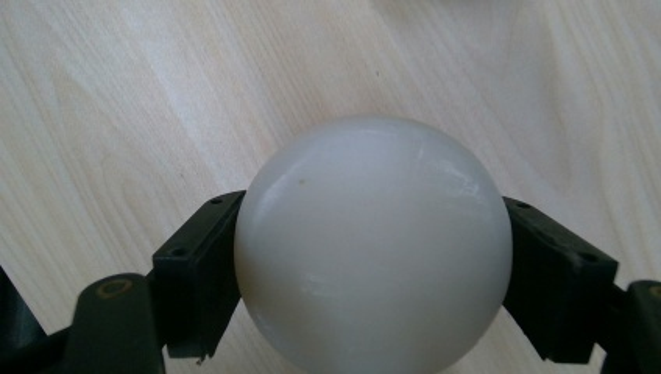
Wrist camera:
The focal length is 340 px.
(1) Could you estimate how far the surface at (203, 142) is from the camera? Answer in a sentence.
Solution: The distance from the camera to the surface at (203, 142) is 14.5 cm.
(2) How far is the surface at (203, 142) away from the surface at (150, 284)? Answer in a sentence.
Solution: The surface at (203, 142) and the surface at (150, 284) sit about 9.0 cm from each other.
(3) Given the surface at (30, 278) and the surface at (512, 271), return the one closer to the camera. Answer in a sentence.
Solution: Checking the surface at (30, 278) against the surface at (512, 271), the one with less depth is the surface at (512, 271).
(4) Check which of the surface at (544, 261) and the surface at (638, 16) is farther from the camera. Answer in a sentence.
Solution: Between the surface at (638, 16) and the surface at (544, 261), the one that lies farther from the camera is the surface at (638, 16).
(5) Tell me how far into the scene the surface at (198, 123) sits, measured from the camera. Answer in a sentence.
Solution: The depth of the surface at (198, 123) is 14.4 cm.
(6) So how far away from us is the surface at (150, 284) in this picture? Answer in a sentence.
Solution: The surface at (150, 284) is at a depth of 6.6 cm.
